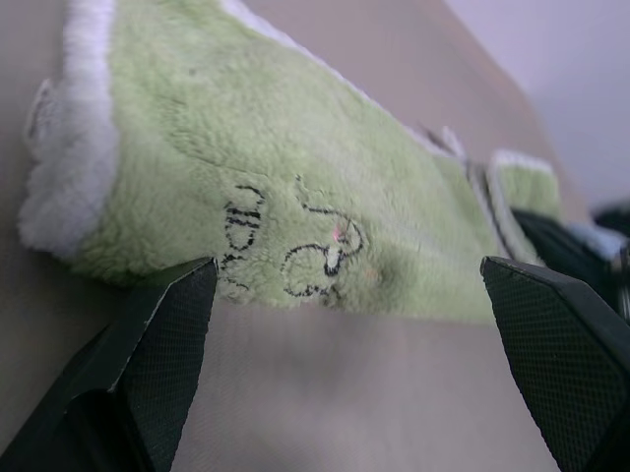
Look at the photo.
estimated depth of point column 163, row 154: 3.6 inches
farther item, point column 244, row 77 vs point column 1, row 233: Point column 244, row 77
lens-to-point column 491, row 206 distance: 10.0 inches
